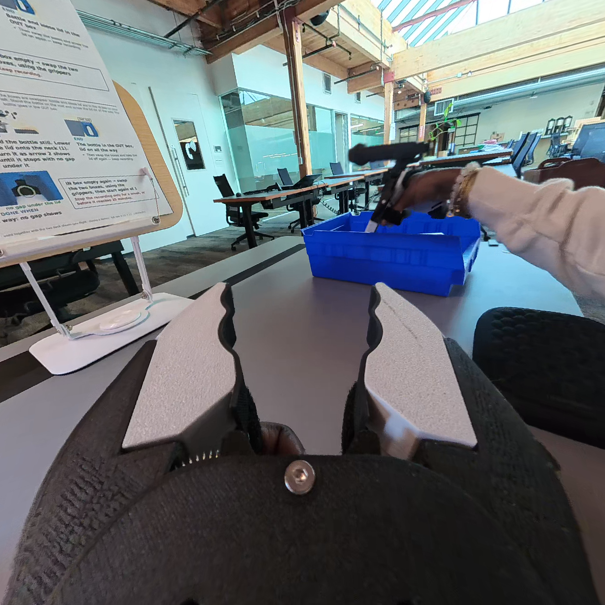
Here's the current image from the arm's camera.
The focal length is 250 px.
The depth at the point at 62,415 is 0.3 meters.
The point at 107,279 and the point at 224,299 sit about 3.9 meters from each other.
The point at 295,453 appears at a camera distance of 0.2 meters.
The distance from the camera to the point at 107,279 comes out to 3.2 meters.
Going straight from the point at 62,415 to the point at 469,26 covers 8.0 meters.
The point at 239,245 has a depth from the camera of 3.9 meters.
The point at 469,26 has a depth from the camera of 4.9 meters.
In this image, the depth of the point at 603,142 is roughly 3.5 meters.
